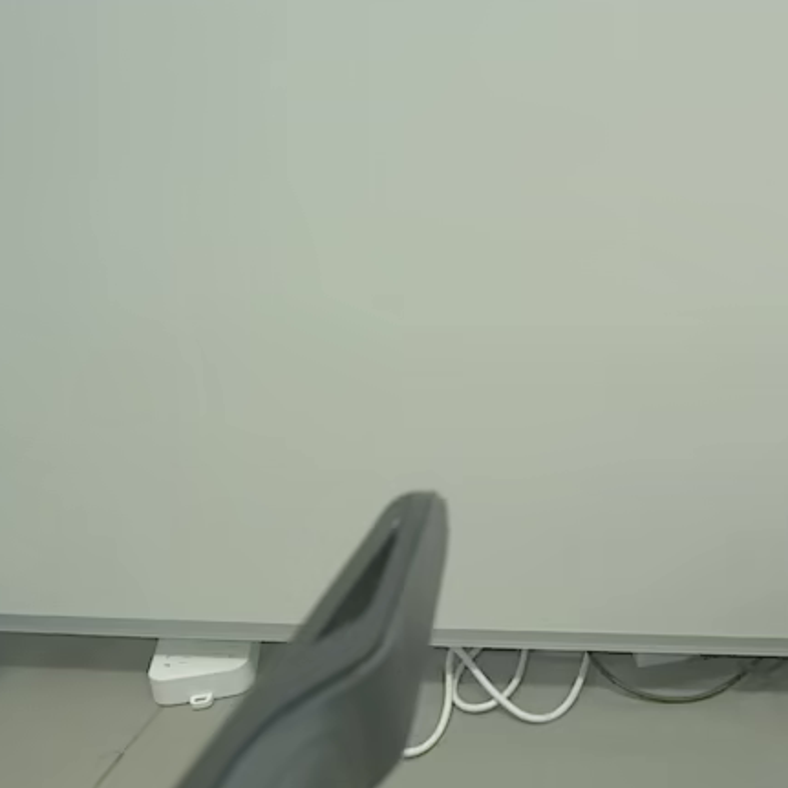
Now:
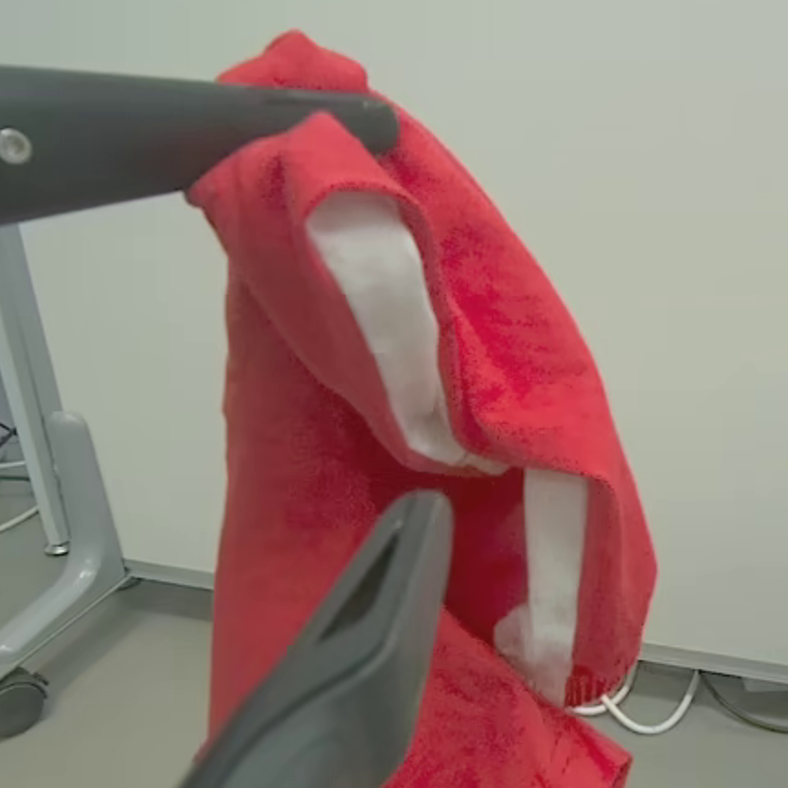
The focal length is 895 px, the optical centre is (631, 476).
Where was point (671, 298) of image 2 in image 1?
[506, 277]
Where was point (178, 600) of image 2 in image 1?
[38, 650]
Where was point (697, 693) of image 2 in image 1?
[588, 675]
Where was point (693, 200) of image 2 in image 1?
[514, 174]
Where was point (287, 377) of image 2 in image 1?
moved
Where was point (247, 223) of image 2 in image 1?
moved
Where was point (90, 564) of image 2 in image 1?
out of view
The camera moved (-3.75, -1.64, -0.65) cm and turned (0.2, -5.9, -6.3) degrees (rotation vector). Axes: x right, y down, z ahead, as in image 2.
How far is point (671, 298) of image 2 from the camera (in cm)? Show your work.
Same point in image 1: (506, 277)
Lens distortion: small
Without the rotation = (506, 277) rotated by (-0.2, 5.9, 6.3) degrees = (621, 274)
Disparity in x = 621 - 671 = -50 px
Pixels from centre = 621 - 631 = -10 px
Depth = (focal length * move right - pixels from centre * move ahead) / disparity = (895 * (-3.75) - (-10) * (-0.65)) / (-50) = (-3356.25 - 6.5) / (-50) = -3362.75 / (-50) = 67.3 cm
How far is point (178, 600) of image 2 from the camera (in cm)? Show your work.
Same point in image 1: (38, 650)
Lens distortion: too large to triangulate
Depth by eye ~ 98.8 cm
